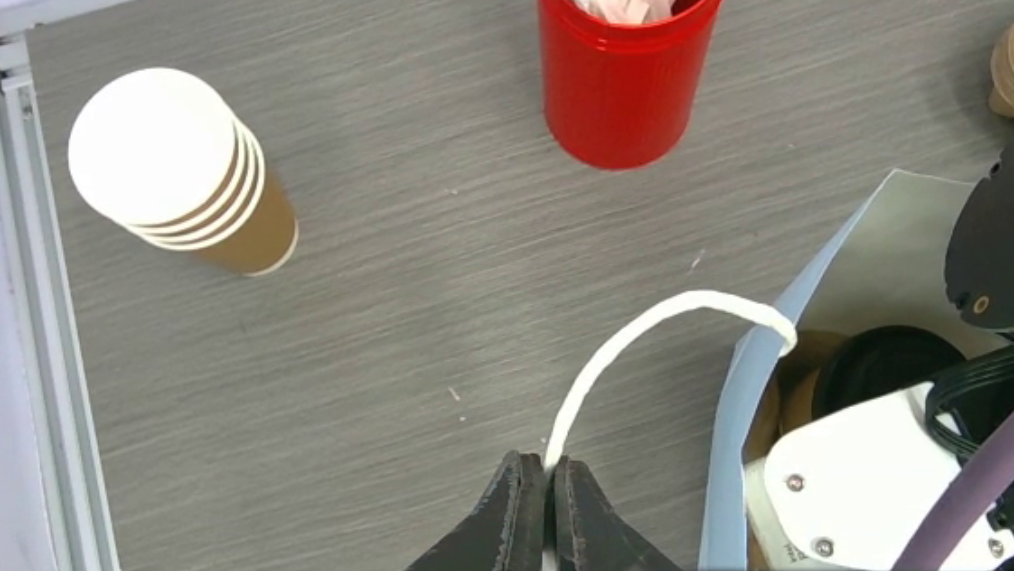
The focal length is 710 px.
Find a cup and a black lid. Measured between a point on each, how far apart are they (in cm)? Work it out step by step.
Cup: pixel (169, 165), depth ≈ 37.1 cm
Black lid: pixel (882, 360), depth ≈ 34.3 cm
Difference in the image plane ≈ 37.8 cm
Depth difference = 37.1 - 34.3 = 2.8 cm
Distance = √(difference in the image plane² + depth difference²) = √(37.8² + 2.8²) = 37.9 cm
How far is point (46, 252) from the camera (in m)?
0.515
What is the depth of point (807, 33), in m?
0.519
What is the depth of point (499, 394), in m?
0.477
